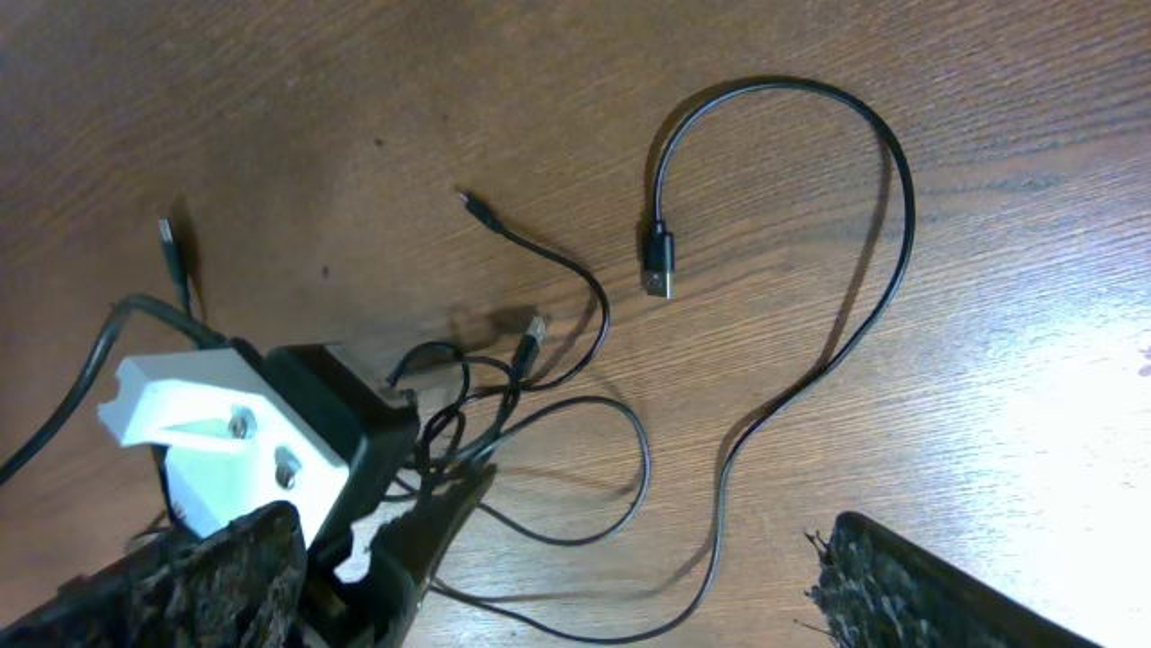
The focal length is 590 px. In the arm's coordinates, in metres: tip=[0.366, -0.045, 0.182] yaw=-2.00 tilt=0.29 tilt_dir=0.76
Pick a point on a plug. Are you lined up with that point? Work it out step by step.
Plug: at (657, 272)
Going straight down, the gripper lands at: (684, 274)
Offset right in the picture ≈ -0.012 m
Offset up in the picture ≈ 0.001 m
Picture right, in the arm's axes = (cos(yaw), sin(yaw)) = (cos(-2.00), sin(-2.00)) = (-0.416, -0.909)
Picture up, in the arm's axes = (-sin(yaw), cos(yaw)) = (0.909, -0.416)
Move = offset right · picture right + offset up · picture up = -0.012 · (-0.416, -0.909) + 0.001 · (0.909, -0.416) = (0.006, 0.010) m
New position = tip + move = (0.366, -0.045) + (0.006, 0.010) = (0.372, -0.035) m
Distance to move = √(0.006² + 0.010²) = 0.012 m
Lined up (within 0.02 m)? 0.012 < 0.02, so yes
